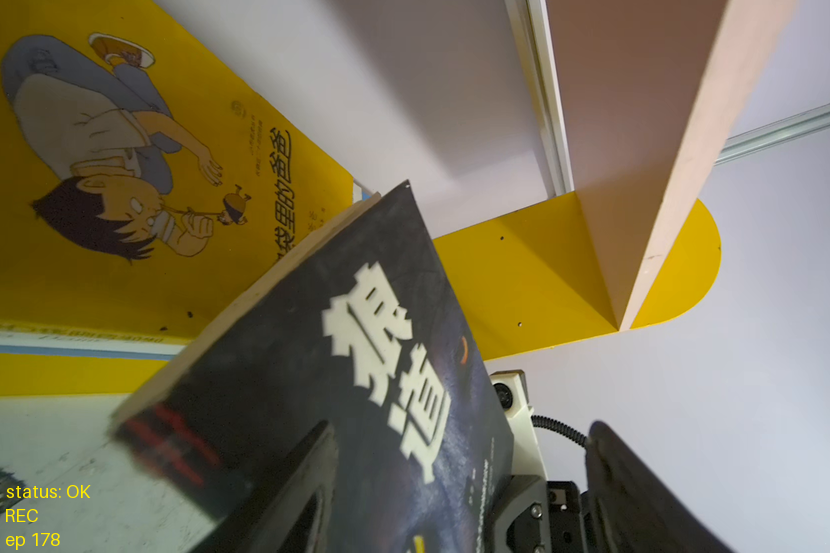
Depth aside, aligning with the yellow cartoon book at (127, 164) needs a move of 0.145 m left and 0.054 m up.
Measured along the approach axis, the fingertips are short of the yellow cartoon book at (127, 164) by 0.086 m.
